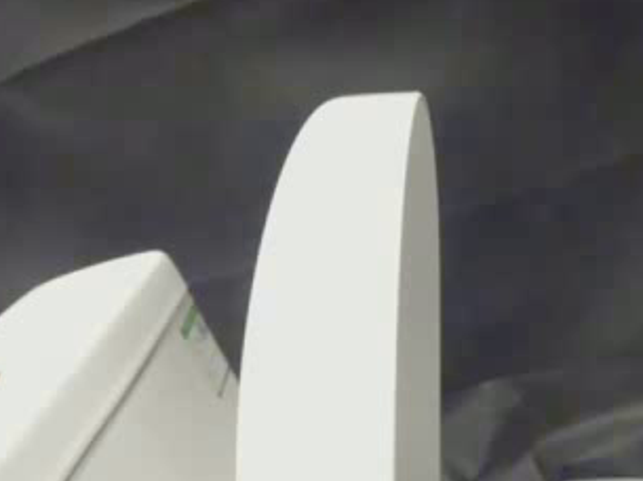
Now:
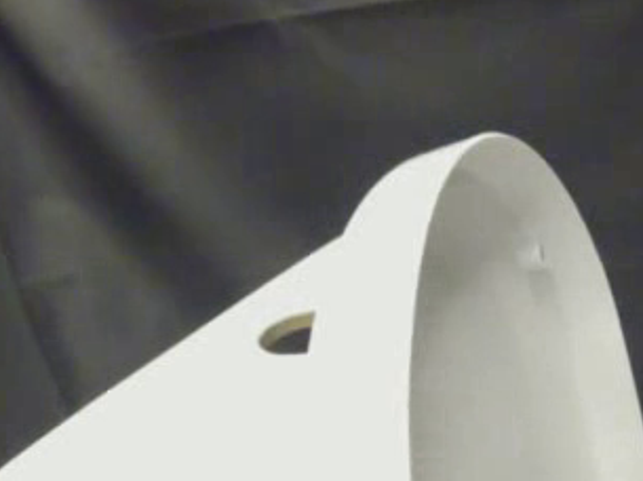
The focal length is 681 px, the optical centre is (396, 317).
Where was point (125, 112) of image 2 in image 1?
out of view
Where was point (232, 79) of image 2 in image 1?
out of view
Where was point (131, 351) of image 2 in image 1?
out of view
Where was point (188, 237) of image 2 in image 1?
out of view
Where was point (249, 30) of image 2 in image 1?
out of view
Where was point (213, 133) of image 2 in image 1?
out of view
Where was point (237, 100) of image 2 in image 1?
out of view
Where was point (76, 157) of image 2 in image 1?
out of view
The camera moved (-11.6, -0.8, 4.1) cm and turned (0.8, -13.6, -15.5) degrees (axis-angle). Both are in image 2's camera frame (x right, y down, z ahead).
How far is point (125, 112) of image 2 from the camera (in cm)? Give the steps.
Match in image 1: out of view, so can't triangulate
Depth ≈ 95.0 cm
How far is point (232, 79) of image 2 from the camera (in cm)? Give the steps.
Match in image 1: out of view, so can't triangulate
Depth ≈ 90.3 cm
